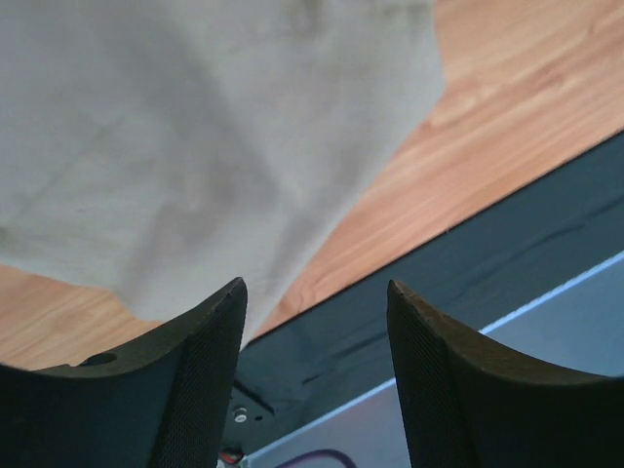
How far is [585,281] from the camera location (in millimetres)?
314

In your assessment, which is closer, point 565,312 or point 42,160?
point 42,160

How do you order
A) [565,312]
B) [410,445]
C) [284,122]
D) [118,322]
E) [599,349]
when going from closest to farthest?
[410,445]
[284,122]
[118,322]
[565,312]
[599,349]

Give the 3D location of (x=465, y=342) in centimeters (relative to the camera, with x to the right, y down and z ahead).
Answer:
(3.4, 2.4, 8.6)

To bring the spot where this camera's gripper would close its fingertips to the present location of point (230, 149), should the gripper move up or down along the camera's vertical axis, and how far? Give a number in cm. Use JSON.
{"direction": "up", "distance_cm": 6.0}

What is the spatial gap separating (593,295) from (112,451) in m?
0.388

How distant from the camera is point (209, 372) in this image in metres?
0.097

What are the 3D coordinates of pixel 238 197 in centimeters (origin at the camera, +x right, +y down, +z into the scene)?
(-3.9, -1.9, 18.7)

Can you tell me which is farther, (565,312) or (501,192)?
(565,312)

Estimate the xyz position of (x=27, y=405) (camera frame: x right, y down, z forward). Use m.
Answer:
(-0.032, 0.018, 0.041)

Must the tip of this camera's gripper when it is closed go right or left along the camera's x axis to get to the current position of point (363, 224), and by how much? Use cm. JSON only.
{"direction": "right", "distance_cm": 2.7}

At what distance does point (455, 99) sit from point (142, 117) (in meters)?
0.145

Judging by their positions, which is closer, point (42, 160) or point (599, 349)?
point (42, 160)

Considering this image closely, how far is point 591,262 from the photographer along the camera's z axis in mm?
300

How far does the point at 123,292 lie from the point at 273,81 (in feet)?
0.440

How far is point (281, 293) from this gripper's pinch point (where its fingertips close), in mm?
88

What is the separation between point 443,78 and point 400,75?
0.023 metres

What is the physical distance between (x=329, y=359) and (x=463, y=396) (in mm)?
220

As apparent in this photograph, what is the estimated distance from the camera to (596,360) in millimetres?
412

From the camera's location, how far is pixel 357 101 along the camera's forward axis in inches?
6.88

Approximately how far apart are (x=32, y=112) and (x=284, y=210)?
0.365ft

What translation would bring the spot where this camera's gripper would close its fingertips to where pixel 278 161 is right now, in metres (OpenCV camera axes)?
(-0.018, -0.056, 0.032)

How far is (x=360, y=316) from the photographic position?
0.865 ft

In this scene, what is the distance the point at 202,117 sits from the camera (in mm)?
160

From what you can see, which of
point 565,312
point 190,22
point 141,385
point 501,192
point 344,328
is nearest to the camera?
point 141,385

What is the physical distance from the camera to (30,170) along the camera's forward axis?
0.503ft

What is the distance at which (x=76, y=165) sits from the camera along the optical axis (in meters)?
0.157
